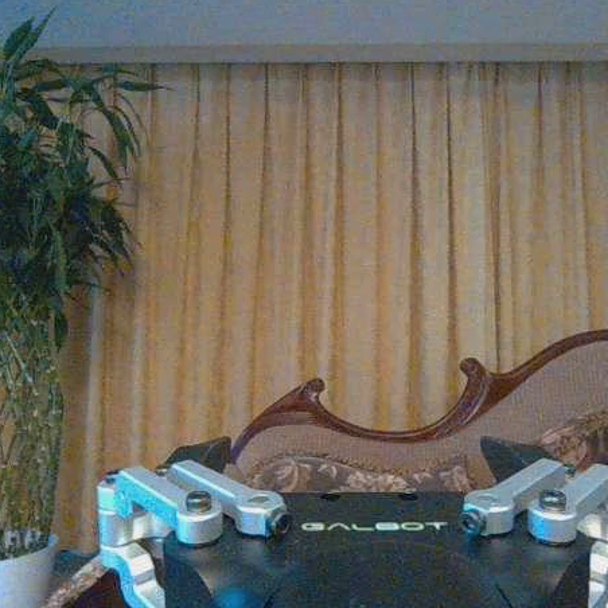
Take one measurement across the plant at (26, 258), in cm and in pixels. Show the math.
True size: about 171.3 cm
Edge pixels: (26, 22), (26, 552)
Apparent size = 552 - 22 = 530 px
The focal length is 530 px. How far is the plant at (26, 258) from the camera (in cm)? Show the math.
Depth = focal length * true size / apparent size = 530 * 171.3 / 530 = 171.3 cm
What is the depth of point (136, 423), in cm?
241.1
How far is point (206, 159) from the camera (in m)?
2.481
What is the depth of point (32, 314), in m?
1.798
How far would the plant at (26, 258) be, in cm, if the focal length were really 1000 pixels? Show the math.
Depth = focal length * true size / apparent size = 1000 * 171.3 / 530 = 323.2 cm
